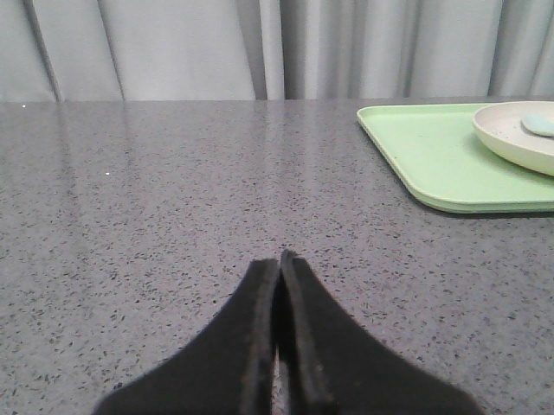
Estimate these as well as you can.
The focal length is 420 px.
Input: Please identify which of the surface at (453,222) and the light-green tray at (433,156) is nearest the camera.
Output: The surface at (453,222).
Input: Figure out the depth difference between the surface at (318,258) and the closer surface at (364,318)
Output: ~46 mm.
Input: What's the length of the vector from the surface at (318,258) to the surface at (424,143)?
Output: ~240 mm.
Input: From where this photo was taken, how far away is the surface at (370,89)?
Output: ~646 mm.
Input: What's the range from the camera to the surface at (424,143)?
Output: ~443 mm.
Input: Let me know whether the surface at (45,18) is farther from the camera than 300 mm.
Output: Yes.
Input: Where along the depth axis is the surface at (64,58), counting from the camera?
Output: ~597 mm.
